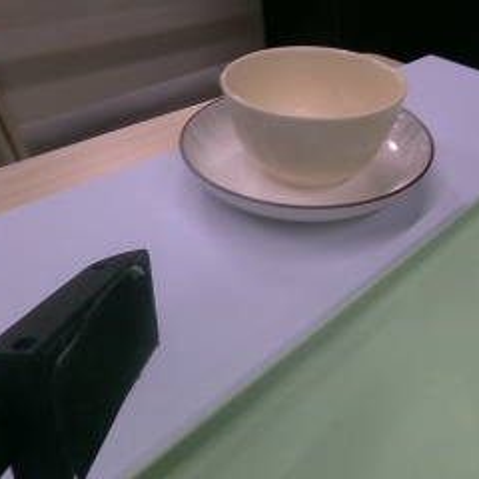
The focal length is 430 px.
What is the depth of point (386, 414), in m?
0.185
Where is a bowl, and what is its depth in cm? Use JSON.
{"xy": [316, 96], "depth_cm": 34.1}
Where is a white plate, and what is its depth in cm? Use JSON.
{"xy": [222, 164], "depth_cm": 32.3}
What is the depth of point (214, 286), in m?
0.243
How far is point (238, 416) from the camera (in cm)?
17.9
